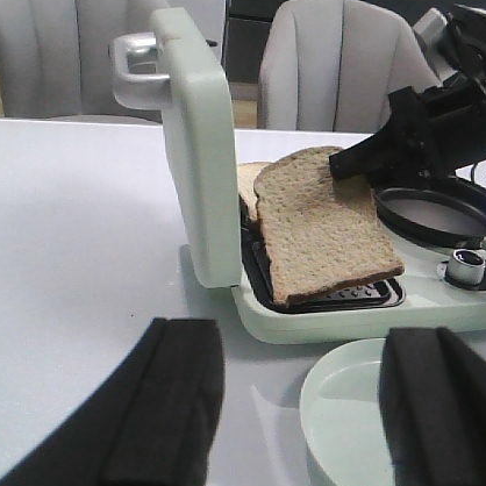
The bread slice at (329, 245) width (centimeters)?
Somewhere near 9 cm.
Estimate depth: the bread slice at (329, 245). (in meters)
Depth: 0.46 m.
